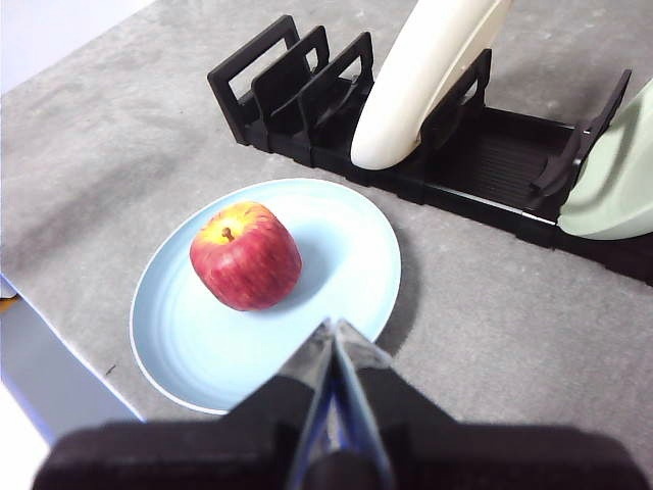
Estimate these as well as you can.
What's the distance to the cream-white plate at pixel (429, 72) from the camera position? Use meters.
Roughly 0.264 meters.

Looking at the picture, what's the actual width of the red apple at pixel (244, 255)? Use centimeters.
Roughly 6.4 centimeters.

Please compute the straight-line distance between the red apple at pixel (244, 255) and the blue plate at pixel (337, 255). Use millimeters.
Roughly 86 millimeters.

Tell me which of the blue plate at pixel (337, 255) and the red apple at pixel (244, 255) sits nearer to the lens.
The red apple.

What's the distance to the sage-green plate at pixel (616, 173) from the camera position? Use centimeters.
Roughly 33.7 centimeters.

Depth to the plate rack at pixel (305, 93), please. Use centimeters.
Roughly 38.6 centimeters.

